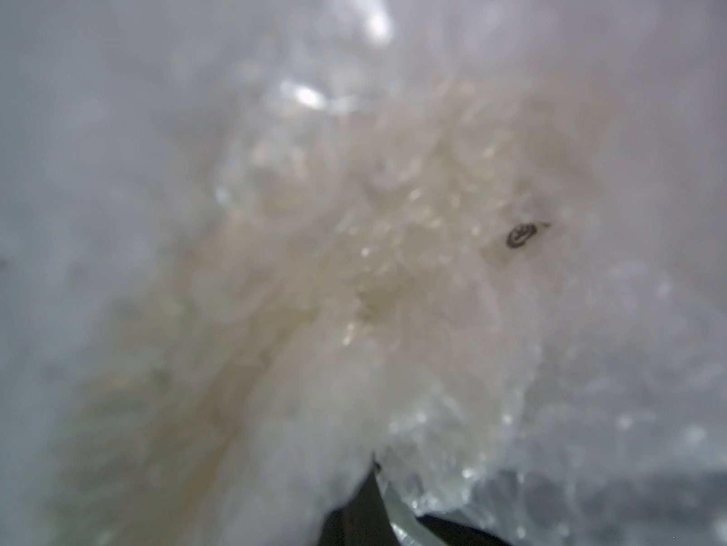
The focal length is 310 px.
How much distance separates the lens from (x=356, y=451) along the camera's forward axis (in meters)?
0.078

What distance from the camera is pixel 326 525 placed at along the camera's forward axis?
2.36 inches

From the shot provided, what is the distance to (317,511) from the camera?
6.4 centimetres

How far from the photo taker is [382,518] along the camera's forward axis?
6.3 cm

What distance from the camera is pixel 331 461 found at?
0.249ft
